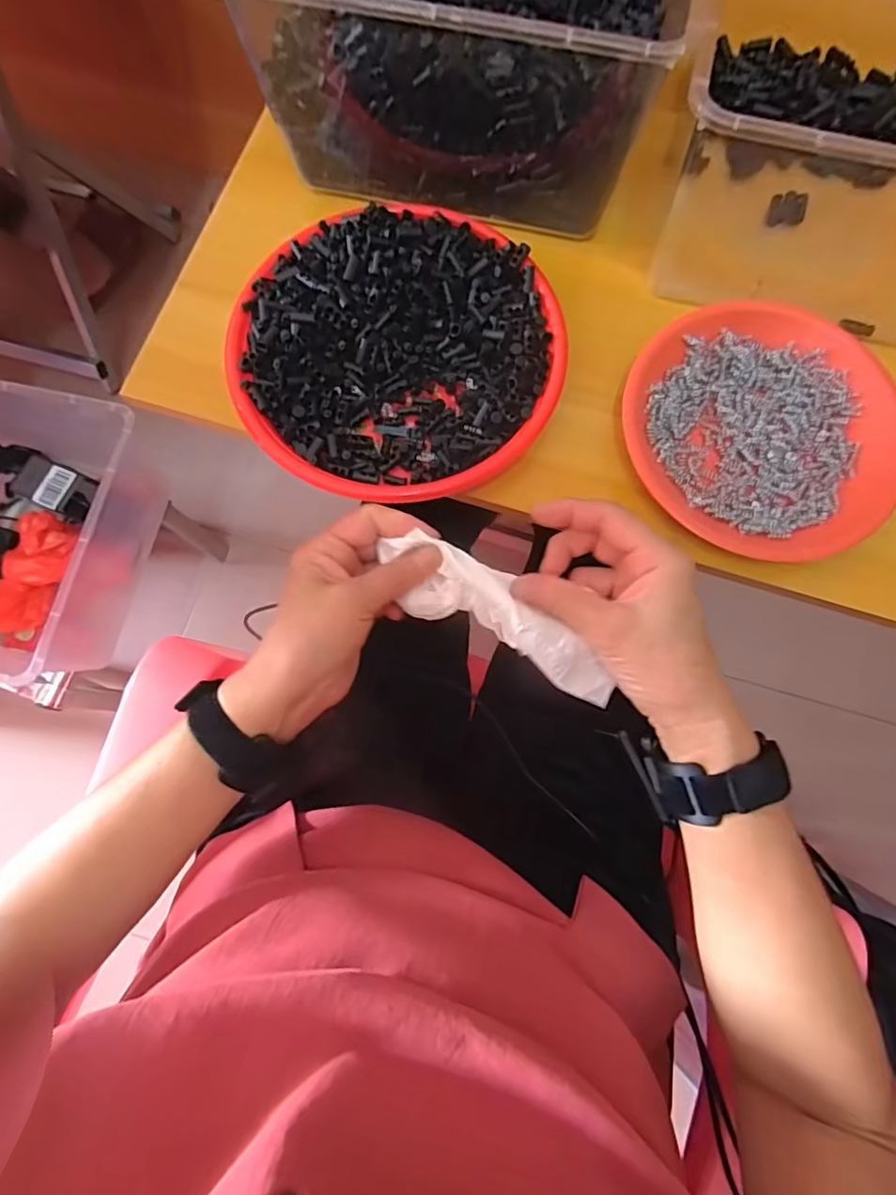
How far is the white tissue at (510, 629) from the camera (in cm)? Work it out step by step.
Edge pixels: (376, 552), (604, 667)
Physical size ≈ 14.3 cm
Size in the image = sqrt((604 - 376)^2 + (667 - 552)^2) = 255 px
Focal length ≈ 550 px
Distance from the camera = focal length * physical size / size in the image = 550 * 14.3 / 255 = 30.8 cm
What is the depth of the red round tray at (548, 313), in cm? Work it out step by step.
Edge pixels: (224, 354), (569, 354)
Physical size ≈ 25.1 cm
Size in the image = 569 - 224 = 345 px
Distance from the camera = focal length * physical size / size in the image = 550 * 25.1 / 345 = 40.0 cm
